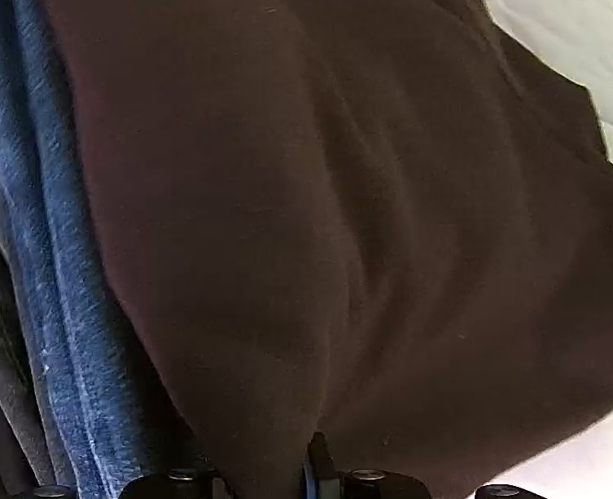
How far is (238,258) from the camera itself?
0.366ft

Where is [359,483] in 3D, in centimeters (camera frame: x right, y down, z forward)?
(0.9, 3.9, 9.6)

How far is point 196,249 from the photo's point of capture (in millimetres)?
110

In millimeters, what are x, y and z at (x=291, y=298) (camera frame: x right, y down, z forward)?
(-3, 9, 114)

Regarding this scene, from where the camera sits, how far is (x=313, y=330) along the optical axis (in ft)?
0.378

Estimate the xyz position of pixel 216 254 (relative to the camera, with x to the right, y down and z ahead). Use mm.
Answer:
(-16, 1, 110)

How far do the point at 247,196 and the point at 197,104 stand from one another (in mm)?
20

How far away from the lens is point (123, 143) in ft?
0.357

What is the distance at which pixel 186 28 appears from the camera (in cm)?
11.4

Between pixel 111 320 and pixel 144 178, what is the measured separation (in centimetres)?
2.8

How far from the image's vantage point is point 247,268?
0.366 feet

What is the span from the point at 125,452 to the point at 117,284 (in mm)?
34

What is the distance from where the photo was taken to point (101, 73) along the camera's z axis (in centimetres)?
10.9

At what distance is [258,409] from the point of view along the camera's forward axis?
0.106 metres

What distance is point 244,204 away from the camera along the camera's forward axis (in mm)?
113
